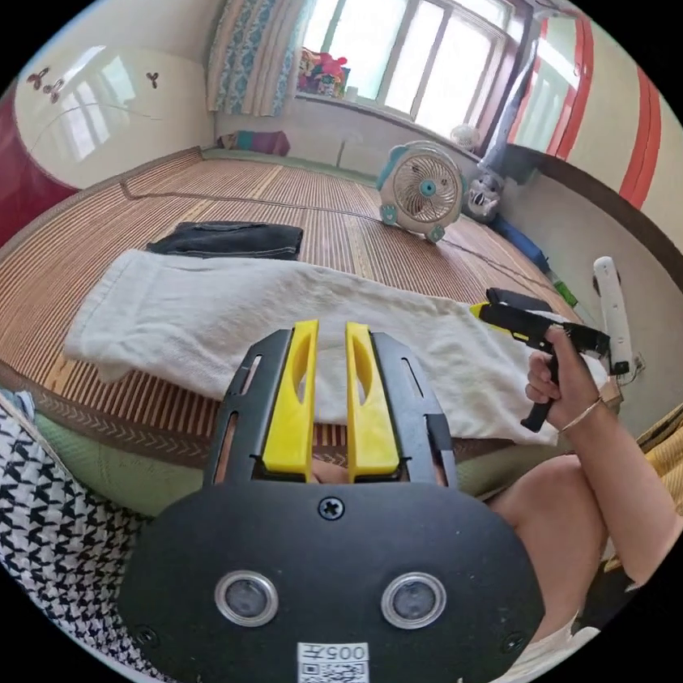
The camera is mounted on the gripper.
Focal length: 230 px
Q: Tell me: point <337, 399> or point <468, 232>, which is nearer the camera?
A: point <337, 399>
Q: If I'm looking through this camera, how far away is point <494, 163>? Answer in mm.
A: 1319
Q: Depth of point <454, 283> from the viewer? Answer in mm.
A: 663
